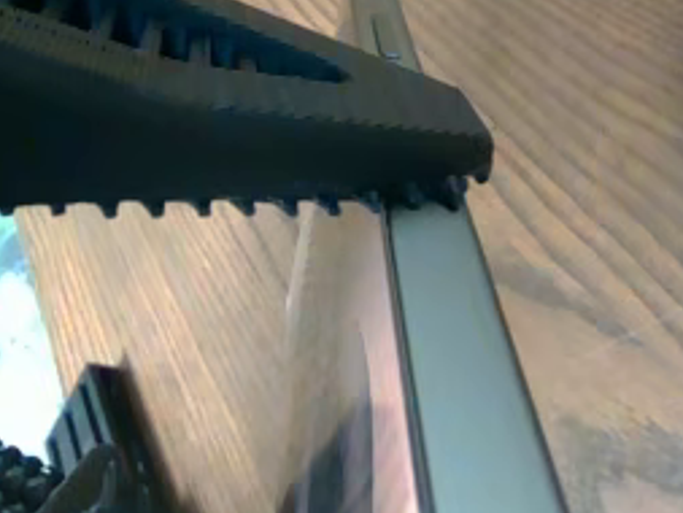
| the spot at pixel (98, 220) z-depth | 21.5 in. |
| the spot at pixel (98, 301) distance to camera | 20.3 in. |
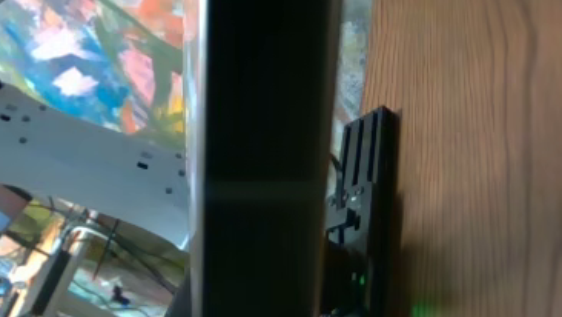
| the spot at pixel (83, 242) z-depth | 56.5 in. |
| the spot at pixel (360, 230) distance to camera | 18.6 in. |
